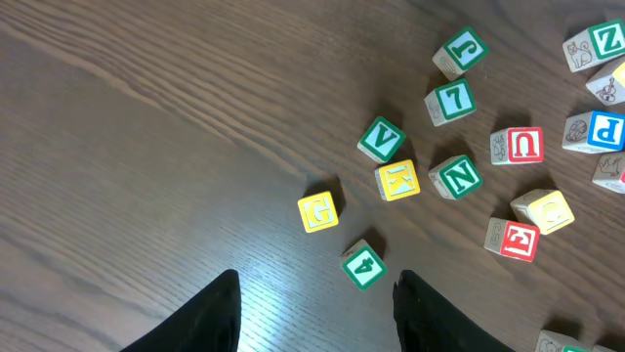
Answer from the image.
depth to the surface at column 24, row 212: 32 cm
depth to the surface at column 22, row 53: 33 cm
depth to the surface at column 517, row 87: 30 cm
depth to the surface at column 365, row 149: 28 cm
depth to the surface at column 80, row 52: 32 cm
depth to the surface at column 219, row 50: 32 cm
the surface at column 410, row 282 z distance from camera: 8 cm
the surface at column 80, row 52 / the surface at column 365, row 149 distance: 31 cm
